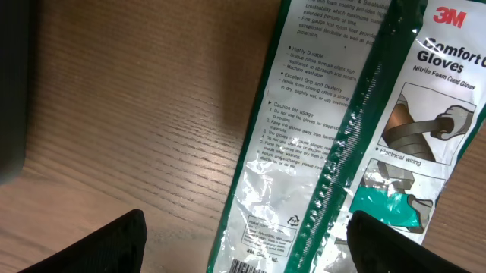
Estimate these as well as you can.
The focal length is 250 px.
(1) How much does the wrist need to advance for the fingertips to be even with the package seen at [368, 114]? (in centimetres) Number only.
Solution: 6.4
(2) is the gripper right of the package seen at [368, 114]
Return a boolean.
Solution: false
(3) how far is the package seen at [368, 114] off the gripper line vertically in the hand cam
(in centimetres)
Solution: up 2.1
